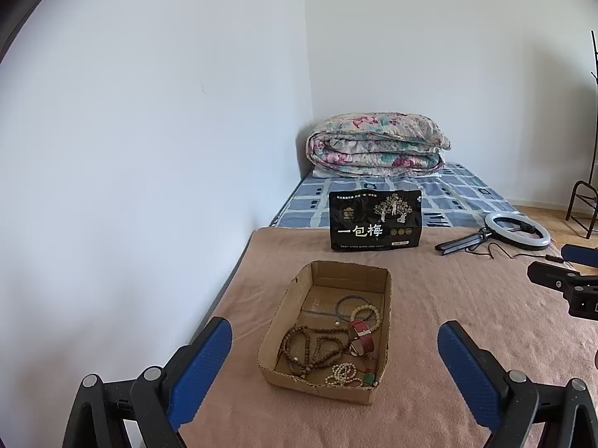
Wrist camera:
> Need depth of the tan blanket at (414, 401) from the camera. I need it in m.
~0.308 m
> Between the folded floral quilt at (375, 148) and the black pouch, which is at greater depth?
The folded floral quilt
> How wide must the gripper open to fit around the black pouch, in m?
~0.154 m
